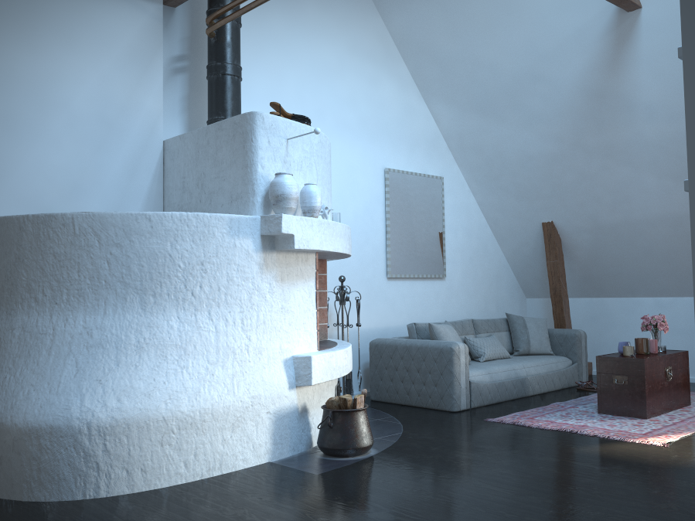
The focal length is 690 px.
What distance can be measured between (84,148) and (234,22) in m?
1.60

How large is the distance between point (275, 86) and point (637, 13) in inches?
130

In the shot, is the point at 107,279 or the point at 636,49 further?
the point at 636,49

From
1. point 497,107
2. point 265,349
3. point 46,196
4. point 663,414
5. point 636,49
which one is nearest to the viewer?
point 265,349

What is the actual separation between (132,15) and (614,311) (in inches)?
246

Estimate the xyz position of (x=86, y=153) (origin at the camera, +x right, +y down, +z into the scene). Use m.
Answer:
(-1.90, -0.78, 5.04)

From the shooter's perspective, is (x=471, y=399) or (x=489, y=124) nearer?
(x=471, y=399)

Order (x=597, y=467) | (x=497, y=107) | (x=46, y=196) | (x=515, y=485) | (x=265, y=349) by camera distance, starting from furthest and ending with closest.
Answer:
1. (x=497, y=107)
2. (x=46, y=196)
3. (x=265, y=349)
4. (x=597, y=467)
5. (x=515, y=485)

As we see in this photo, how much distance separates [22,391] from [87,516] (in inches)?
34.7

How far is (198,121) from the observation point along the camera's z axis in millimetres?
5888

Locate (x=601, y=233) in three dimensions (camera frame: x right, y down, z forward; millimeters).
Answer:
(2893, -312, 7728)

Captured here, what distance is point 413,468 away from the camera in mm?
4165

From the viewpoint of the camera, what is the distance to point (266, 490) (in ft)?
12.4

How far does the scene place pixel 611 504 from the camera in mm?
3392

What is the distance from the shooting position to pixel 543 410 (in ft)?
19.8

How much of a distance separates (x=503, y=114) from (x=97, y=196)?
14.4 ft

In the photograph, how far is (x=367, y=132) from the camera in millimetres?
7272

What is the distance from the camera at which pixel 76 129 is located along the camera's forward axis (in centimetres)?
499

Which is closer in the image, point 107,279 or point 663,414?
point 107,279

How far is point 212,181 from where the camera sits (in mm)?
4925

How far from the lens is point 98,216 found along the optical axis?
419 cm

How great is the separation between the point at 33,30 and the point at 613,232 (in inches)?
237

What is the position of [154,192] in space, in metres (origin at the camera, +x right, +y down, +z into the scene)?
(-1.51, -0.53, 5.38)
